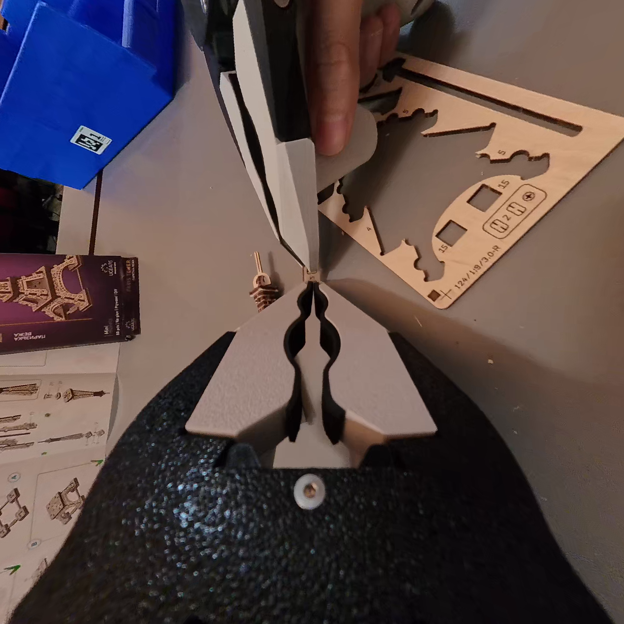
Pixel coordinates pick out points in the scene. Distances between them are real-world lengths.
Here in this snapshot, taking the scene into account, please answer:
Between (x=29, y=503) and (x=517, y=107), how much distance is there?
471 millimetres

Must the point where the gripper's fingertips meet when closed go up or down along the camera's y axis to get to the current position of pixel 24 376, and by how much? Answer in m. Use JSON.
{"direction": "down", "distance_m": 0.077}

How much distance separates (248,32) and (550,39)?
125 mm

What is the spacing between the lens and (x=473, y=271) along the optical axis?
4.54 inches

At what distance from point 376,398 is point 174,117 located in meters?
0.350

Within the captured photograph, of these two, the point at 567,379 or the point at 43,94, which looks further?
the point at 43,94

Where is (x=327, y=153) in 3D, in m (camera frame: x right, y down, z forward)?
(0.007, -0.069, 0.114)

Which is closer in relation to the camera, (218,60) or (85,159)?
(218,60)

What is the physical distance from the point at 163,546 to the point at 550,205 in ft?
0.509

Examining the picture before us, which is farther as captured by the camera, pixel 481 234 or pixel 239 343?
pixel 481 234

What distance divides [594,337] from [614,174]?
0.199 ft

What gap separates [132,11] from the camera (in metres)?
0.235

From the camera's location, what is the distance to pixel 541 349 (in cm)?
10.2

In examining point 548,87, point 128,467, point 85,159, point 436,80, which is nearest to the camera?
point 128,467

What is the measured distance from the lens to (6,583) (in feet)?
0.765

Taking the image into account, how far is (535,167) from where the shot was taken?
109 millimetres

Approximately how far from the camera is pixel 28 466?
0.252 m

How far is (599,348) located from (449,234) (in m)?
0.070

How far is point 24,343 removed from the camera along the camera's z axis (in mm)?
239

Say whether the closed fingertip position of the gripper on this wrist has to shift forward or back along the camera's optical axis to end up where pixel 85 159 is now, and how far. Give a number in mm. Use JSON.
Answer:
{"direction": "forward", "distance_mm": 201}

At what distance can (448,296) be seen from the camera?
0.120 m

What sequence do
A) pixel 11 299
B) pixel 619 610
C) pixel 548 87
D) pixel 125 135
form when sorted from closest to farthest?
pixel 619 610
pixel 548 87
pixel 11 299
pixel 125 135

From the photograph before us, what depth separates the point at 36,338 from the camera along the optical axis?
243 millimetres

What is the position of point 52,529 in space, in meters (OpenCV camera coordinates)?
(-0.256, 0.215, 0.258)

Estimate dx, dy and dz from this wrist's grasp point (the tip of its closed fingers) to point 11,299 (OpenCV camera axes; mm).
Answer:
(-276, 3, 88)

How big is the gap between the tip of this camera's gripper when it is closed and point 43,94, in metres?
0.349

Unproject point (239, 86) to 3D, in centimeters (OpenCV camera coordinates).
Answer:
(-3.3, -10.1, 11.7)
